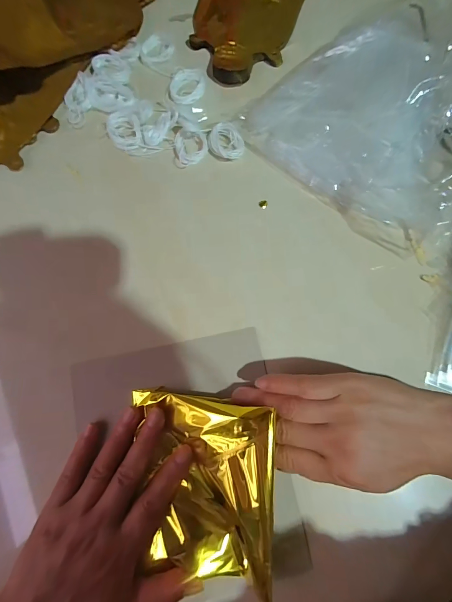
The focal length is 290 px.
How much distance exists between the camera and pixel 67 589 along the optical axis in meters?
0.184

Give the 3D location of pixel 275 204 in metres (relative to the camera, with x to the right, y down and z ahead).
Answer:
(0.050, -0.097, 0.289)

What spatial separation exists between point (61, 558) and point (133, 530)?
4.7cm

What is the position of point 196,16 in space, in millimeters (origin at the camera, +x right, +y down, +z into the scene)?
(-35, -336, 337)

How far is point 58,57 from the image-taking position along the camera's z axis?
30.8 cm

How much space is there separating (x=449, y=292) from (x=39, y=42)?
0.490m

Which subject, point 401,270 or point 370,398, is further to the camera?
point 401,270

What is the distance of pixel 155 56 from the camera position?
0.318 metres

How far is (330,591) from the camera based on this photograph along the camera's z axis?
21.9cm

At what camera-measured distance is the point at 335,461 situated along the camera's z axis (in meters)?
0.191

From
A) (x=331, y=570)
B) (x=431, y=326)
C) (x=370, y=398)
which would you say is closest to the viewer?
(x=370, y=398)

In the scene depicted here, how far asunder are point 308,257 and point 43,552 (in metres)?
0.307

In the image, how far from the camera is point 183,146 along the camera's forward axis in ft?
0.963

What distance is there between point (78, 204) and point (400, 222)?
320mm

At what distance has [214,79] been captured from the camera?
1.039ft

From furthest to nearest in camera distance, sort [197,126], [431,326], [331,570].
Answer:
[197,126]
[431,326]
[331,570]

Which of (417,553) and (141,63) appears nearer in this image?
(417,553)

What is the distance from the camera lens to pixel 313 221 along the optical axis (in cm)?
28.6

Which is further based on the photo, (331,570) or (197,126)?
(197,126)

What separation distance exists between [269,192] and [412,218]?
0.146m

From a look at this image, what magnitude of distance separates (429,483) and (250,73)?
44.4 cm

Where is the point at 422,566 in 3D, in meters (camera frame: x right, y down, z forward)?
(0.159, 0.215, 0.230)

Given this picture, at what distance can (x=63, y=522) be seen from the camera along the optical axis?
20.4 centimetres
